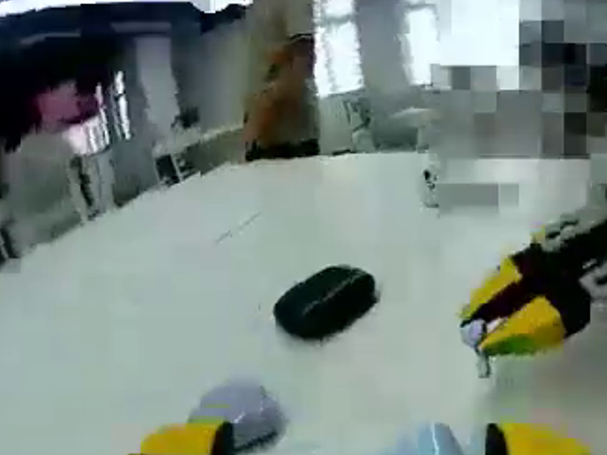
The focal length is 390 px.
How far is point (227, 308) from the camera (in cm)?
33.0
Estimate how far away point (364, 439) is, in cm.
19.1
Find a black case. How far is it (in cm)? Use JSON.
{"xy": [336, 296], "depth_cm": 29.1}
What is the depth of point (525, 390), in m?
0.203
